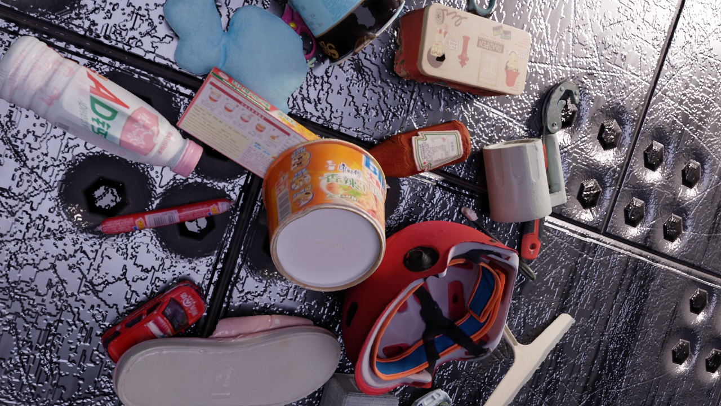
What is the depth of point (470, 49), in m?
0.633
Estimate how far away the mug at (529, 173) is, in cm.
72.8
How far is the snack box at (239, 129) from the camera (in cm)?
59.3
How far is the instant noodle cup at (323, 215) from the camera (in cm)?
58.1
